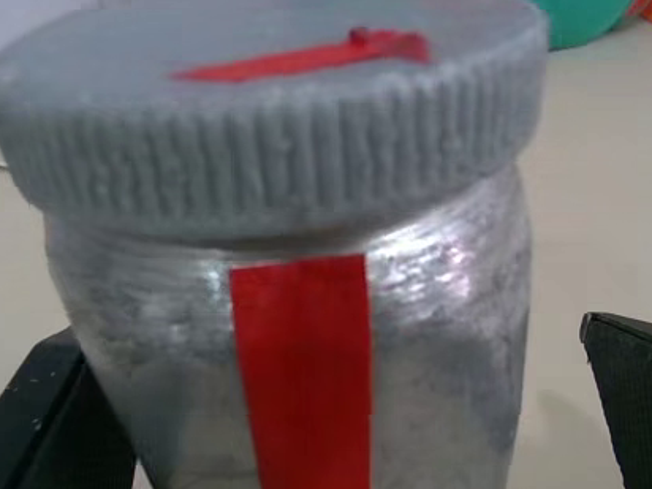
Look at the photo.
Pixel <396, 341> to the small silver red-striped metal jar located at <304, 448>, how far? Measure in millimetres. Roughly is fine.
13mm
Please report the distance between the lens and the small silver red-striped metal jar located at <304, 448>. Measure in millimetres. Roughly is fine.
56mm
Give me the depth of pixel <146, 429>. Measure in millimetres. Roughly is fine.
61mm
Between pixel <146, 429> and pixel <97, 443>, what's the distance? Measure in millimetres. Roughly is fine.
14mm
Tell me whether pixel <247, 434> is closer to the camera than pixel <644, 405>.
yes
Compute the depth of pixel <32, 426> in camera coordinates. Measure in millimetres. Roughly is fine.
63mm
What's the range from the camera to pixel <40, 401>? Measure in millimetres. Roughly is fine.
66mm
depth of pixel <97, 443>
Measure in millimetres. Roughly is fine.
71mm
